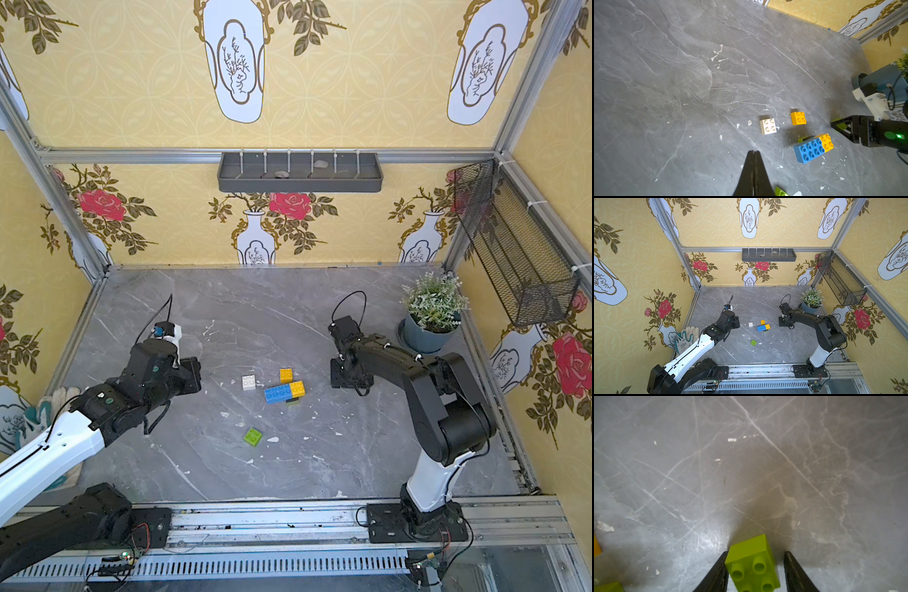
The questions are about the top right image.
> Which direction, left or right, aligns the end effector with the white brick @ column 768, row 126?
Right
> I'm aiming for the long blue brick @ column 809, row 149: left or right from here?
Right
> For alignment with the yellow square @ column 826, row 142, what lateral step should the arm take (millimeters)?
174 mm right
> How much distance separates the camera from the yellow square @ column 826, row 142 (millimeters)?
Around 253 mm
> Tell me the along-axis distance from the gripper's tips to the long blue brick @ column 809, row 149. (in millimeters)
Around 95 mm
